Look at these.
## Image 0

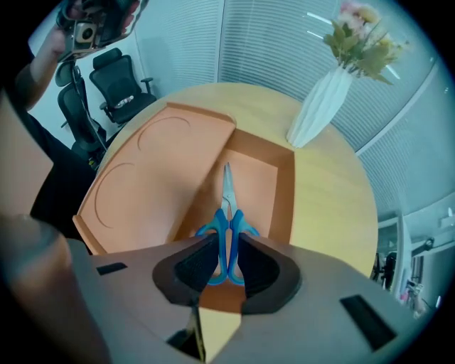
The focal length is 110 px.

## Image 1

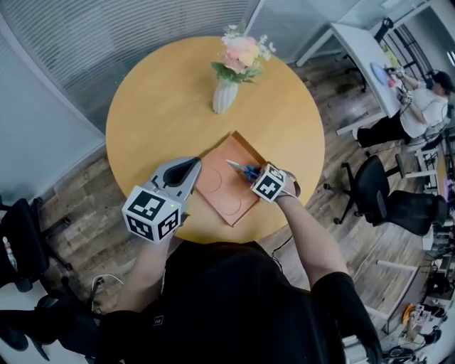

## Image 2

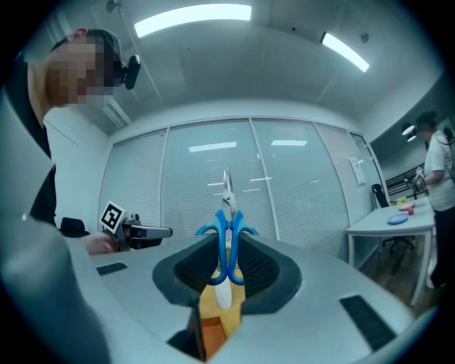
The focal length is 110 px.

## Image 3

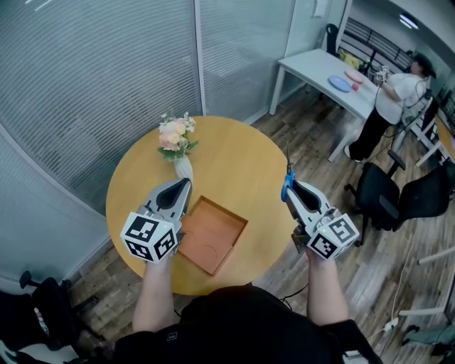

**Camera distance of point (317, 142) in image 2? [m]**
around 1.233 m

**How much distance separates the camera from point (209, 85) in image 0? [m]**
around 0.384 m

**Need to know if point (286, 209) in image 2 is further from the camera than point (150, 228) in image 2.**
yes

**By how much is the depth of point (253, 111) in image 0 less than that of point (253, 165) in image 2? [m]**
0.788 m

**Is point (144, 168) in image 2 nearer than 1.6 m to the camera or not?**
yes

